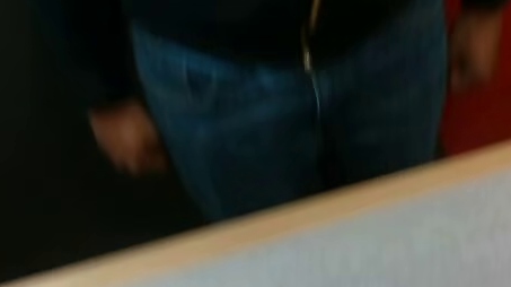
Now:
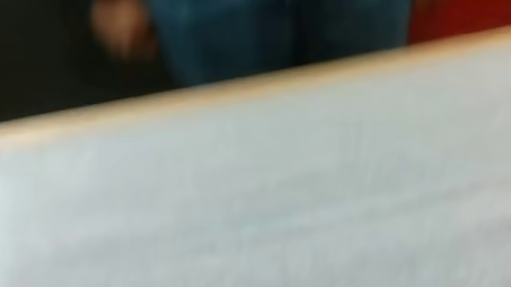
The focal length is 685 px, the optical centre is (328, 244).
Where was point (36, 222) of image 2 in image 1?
out of view
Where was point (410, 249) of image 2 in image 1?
out of view
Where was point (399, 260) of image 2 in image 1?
out of view
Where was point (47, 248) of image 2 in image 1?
out of view
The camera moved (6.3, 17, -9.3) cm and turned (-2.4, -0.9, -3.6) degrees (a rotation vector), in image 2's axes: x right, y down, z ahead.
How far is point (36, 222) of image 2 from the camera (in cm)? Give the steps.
Match in image 1: out of view, so can't triangulate
Estimated depth ≈ 66.1 cm
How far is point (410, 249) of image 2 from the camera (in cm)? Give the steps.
Match in image 1: out of view, so can't triangulate
Estimated depth ≈ 56.8 cm
